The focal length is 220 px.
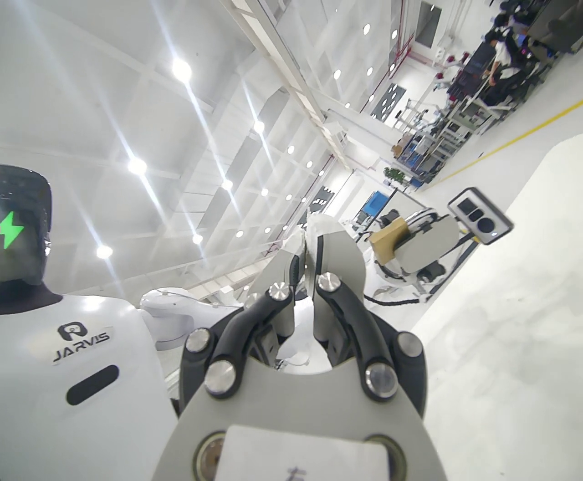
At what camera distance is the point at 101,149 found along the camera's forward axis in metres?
2.763

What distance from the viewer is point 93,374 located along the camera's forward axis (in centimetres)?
28.4

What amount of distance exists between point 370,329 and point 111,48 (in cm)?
357.2

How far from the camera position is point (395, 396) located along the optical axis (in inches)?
2.58

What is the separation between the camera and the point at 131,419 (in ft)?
0.956

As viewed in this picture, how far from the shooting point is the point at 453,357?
34.6 cm

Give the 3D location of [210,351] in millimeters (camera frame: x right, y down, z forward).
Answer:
(-31, 50, 83)

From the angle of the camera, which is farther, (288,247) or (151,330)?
(151,330)

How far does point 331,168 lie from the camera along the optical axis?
23.379 feet

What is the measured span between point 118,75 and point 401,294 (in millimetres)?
4366

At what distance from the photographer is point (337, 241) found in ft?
0.422

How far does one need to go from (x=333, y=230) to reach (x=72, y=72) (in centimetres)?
341.3

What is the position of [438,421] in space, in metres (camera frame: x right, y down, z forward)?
(0.221, 0.294, 0.294)

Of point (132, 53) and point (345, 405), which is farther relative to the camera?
point (132, 53)

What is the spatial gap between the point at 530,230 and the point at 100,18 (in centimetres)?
367.0

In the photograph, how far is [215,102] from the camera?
3639mm

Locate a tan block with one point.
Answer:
(387, 242)

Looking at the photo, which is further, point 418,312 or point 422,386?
point 418,312
